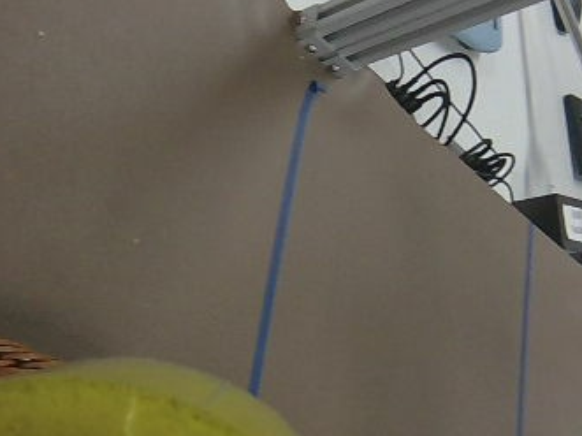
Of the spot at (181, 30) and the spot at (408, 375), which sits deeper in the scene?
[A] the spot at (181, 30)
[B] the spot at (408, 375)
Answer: B
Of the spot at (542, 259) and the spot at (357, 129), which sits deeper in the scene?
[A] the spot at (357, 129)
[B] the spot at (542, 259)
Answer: B
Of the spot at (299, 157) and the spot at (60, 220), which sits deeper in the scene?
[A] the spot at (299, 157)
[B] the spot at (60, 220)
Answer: A
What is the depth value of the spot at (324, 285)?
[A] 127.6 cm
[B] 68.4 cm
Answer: B
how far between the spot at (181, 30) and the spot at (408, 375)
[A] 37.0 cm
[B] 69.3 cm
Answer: A
